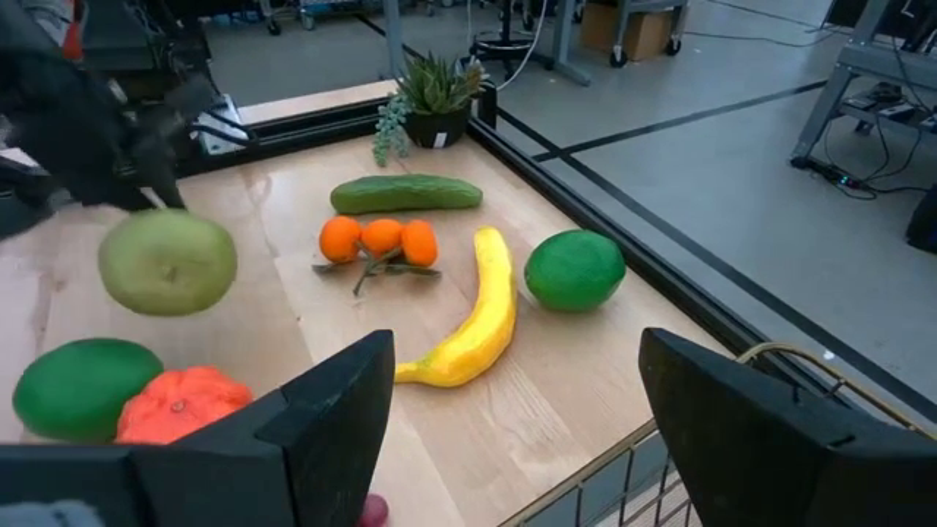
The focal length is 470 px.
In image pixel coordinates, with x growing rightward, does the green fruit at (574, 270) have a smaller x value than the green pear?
No
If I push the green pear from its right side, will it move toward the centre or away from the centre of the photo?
Away from the centre
